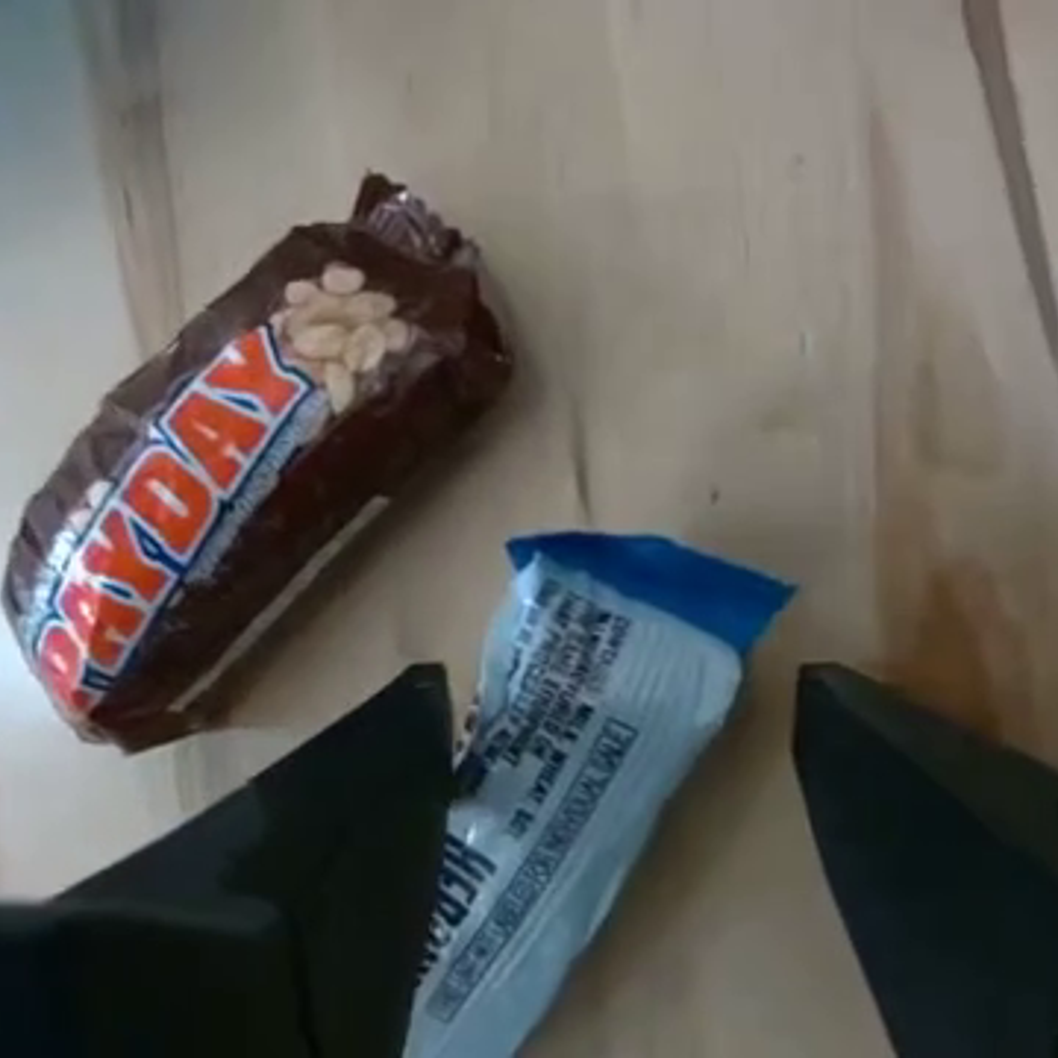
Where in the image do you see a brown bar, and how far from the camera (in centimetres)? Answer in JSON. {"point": [245, 486], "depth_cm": 11}
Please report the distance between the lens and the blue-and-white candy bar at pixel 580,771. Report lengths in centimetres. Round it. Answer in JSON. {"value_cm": 10}
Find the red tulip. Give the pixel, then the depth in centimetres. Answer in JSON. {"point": null, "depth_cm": null}
